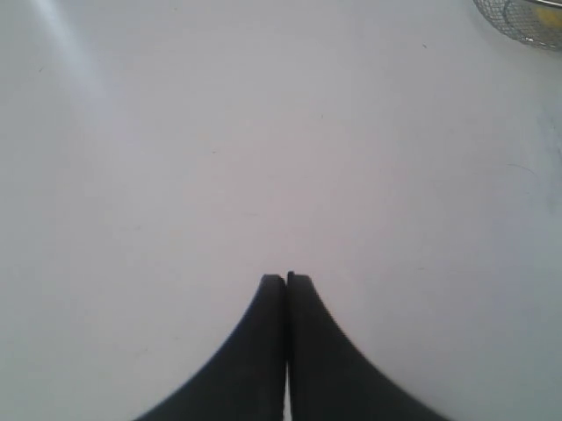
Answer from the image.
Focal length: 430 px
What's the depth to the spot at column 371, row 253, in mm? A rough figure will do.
Around 247 mm.
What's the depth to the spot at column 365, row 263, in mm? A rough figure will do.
Around 244 mm.
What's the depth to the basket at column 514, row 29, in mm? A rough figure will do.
Around 364 mm.
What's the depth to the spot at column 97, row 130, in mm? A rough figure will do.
Around 354 mm.
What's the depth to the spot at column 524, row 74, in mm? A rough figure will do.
Around 338 mm.
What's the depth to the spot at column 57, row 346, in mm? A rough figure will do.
Around 232 mm.
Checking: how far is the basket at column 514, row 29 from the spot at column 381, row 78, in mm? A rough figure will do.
120 mm
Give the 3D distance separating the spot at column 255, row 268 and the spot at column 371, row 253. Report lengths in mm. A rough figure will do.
That's roughly 67 mm.
